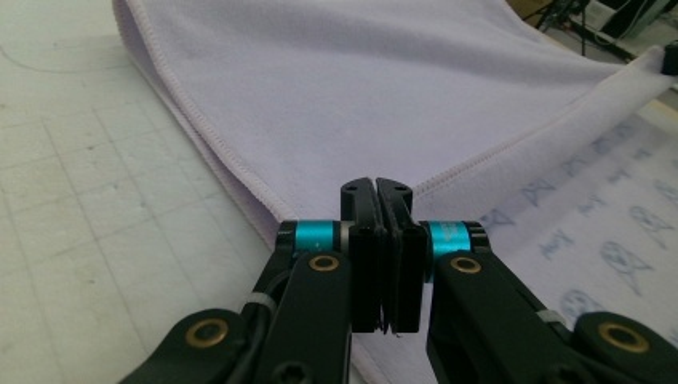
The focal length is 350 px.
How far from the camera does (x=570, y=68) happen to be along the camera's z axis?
1.058ft

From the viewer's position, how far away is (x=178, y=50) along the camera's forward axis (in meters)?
0.200

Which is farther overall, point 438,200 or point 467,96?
point 467,96

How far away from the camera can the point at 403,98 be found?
0.781ft

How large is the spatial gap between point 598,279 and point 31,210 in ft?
0.833

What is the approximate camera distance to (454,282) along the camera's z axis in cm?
6.7

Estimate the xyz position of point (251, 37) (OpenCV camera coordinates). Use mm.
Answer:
(-57, -100, 225)

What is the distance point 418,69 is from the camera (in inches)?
10.55

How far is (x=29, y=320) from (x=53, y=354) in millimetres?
14

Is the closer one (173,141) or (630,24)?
(173,141)

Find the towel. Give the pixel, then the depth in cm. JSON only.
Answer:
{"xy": [384, 103], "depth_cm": 22.9}

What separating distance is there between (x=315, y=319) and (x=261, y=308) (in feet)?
0.044

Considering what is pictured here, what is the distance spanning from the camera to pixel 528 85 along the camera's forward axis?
0.305 meters

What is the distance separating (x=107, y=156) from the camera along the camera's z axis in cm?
15.0

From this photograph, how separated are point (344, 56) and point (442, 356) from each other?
0.223m

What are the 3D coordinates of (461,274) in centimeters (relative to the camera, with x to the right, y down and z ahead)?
(2.4, 1.6, 6.9)

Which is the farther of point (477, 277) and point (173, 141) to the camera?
point (173, 141)

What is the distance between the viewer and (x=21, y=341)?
0.101m
